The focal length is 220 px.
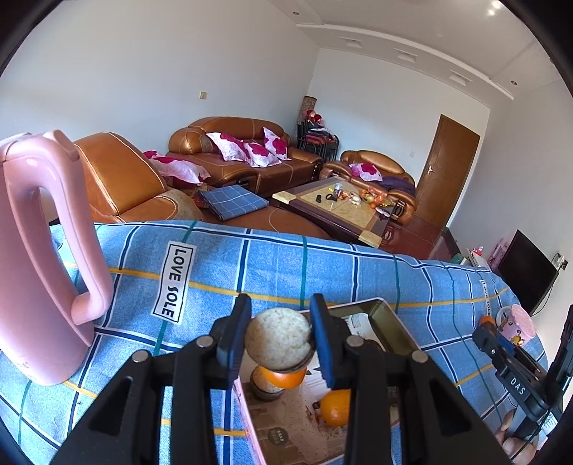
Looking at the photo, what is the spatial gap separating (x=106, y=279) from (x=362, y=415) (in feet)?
0.62

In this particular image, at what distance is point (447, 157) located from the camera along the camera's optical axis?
9.419ft

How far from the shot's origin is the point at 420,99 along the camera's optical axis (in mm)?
2676

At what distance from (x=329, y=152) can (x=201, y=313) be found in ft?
12.72

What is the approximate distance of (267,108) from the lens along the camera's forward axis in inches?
114.44

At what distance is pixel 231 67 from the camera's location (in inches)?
77.99

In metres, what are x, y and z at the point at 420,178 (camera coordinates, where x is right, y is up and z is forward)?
(2.584, 1.218, 3.297)

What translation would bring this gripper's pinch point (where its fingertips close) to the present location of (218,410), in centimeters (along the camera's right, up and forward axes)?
(-5.5, -11.3, 1.8)

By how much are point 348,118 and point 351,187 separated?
7.611 ft

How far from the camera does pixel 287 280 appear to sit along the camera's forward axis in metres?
0.27

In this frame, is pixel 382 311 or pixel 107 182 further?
pixel 107 182

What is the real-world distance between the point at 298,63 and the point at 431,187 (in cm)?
329.7

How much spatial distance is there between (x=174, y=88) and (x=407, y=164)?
379.0 centimetres

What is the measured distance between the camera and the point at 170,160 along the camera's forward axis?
1.11m

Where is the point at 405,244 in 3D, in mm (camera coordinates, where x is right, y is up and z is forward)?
(1636, 1, 2536)

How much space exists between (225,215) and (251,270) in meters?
0.96

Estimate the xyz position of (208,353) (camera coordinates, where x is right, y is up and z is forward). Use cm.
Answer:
(-2.6, -3.9, 6.9)

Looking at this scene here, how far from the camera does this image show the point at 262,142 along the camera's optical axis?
264.1 cm

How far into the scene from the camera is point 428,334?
0.27m

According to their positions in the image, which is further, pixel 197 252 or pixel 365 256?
pixel 365 256

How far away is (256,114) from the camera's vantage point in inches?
109.91

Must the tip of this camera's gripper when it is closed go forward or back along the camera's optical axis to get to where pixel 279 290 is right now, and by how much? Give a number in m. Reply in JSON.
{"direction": "forward", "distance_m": 0.130}

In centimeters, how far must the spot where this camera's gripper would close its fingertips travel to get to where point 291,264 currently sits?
14.8

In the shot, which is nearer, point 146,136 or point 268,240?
point 268,240

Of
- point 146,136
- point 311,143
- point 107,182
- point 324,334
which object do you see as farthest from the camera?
point 311,143

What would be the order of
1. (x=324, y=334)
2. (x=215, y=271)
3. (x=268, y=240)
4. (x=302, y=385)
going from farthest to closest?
1. (x=268, y=240)
2. (x=215, y=271)
3. (x=302, y=385)
4. (x=324, y=334)

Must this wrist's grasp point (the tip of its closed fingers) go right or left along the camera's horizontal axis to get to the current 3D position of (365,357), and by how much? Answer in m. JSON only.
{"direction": "right", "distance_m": 0.030}
